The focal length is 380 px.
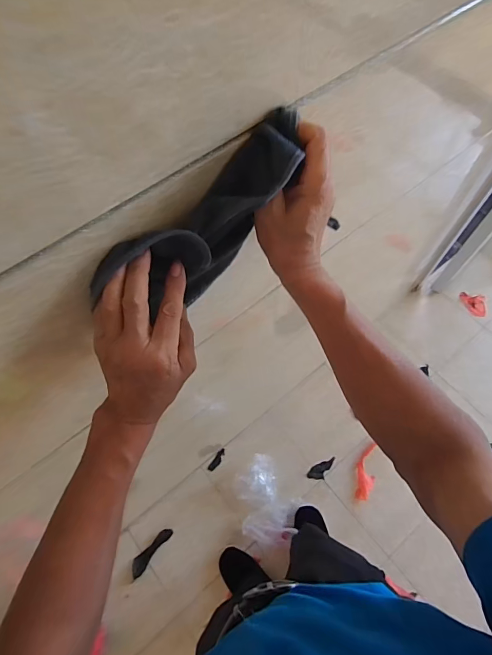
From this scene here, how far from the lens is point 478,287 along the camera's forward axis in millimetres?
1575

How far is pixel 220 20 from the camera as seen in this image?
0.230 m

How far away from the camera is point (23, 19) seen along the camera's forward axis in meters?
0.175

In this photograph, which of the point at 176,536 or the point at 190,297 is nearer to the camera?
the point at 190,297

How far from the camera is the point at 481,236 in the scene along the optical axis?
1329 millimetres

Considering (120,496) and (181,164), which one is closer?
(181,164)

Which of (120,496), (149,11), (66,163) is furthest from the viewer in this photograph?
(120,496)

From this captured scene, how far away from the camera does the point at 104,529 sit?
1.018 ft

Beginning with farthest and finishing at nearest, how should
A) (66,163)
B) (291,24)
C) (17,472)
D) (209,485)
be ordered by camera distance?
1. (209,485)
2. (17,472)
3. (291,24)
4. (66,163)

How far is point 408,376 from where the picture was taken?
328mm

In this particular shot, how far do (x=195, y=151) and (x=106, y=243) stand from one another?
0.332 feet

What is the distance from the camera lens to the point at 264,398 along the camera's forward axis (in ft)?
4.262

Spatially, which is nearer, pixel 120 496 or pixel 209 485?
pixel 120 496

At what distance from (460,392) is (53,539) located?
54.03 inches

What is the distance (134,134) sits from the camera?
25.1 cm

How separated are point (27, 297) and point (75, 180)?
10.1cm

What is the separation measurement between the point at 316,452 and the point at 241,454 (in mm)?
248

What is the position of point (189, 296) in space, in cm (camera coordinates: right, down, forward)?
(-5.8, -3.2, 38.9)

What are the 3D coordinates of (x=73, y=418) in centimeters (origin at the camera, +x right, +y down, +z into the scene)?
(-20.5, 10.9, 44.9)

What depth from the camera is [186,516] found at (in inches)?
45.15

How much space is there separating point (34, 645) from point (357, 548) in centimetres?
105.1

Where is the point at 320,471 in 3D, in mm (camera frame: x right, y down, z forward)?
(239, 465, 1214)

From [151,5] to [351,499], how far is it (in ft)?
4.086
